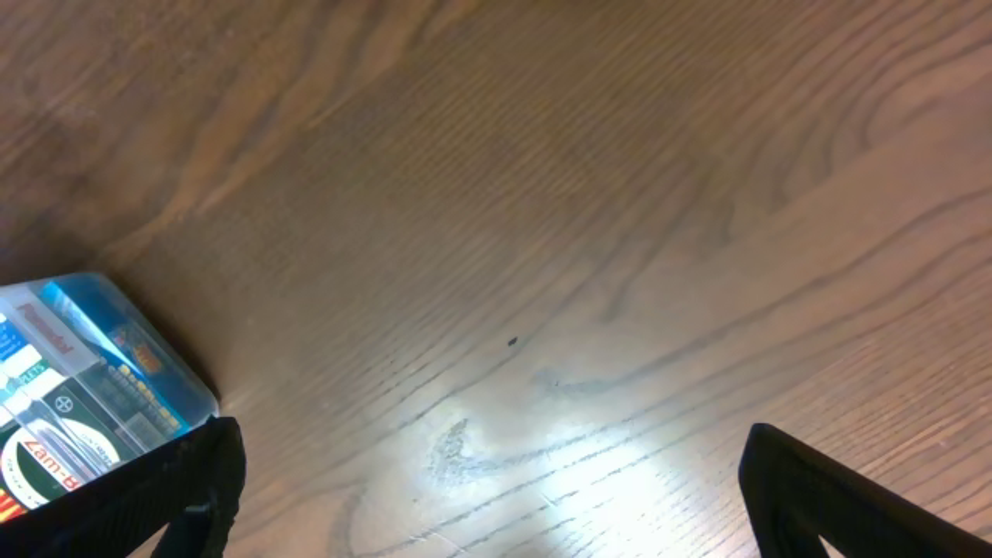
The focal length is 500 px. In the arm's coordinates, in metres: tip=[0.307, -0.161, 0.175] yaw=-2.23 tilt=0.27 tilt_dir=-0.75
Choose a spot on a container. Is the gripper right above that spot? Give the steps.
Container: at (104, 396)
Where the gripper would land: (484, 285)
Gap right in the picture: about -0.185 m
Gap up in the picture: about -0.047 m
Picture right, in the arm's axes = (cos(yaw), sin(yaw)) = (cos(-2.23), sin(-2.23)) = (-0.612, -0.790)
Picture up, in the arm's axes = (-sin(yaw), cos(yaw)) = (0.790, -0.612)
Move = gap right * picture right + gap up * picture up = -0.185 * (-0.612, -0.790) + (-0.047) * (0.790, -0.612) = (0.076, 0.175) m
New position = tip + move = (0.307, -0.161) + (0.076, 0.175) = (0.383, 0.014) m
Distance to move = sqrt(0.076^2 + 0.175^2) = 0.191 m
Lined up (within 0.02 m)? 0.191 >= 0.02, so no
